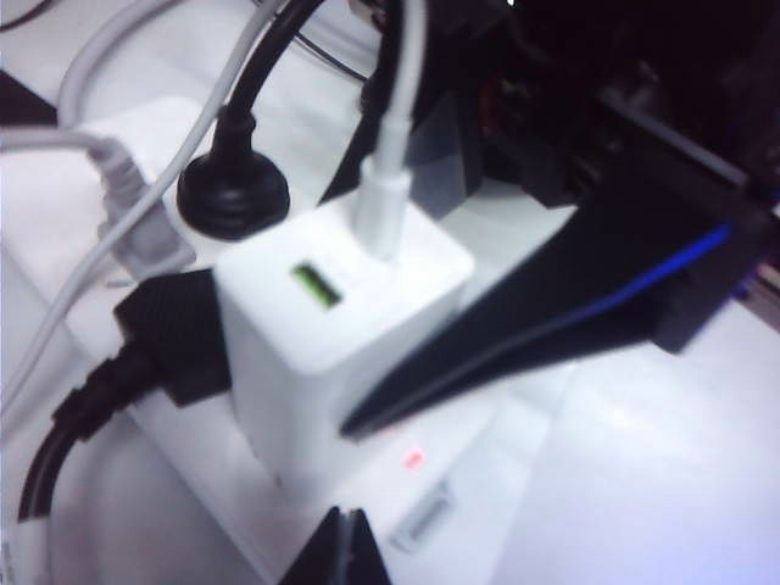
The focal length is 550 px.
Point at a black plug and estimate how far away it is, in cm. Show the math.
Pixel: (234, 194)
Endpoints: (177, 202), (264, 157)
Apparent size = sqrt((264 - 177)^2 + (202 - 157)^2) = 98 px
Actual size ≈ 3.4 cm
Depth = focal length * actual size / apparent size = 550 * 3.4 / 98 = 19.1 cm
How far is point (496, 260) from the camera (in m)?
0.25
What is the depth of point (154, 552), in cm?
16.5
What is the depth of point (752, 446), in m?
0.22
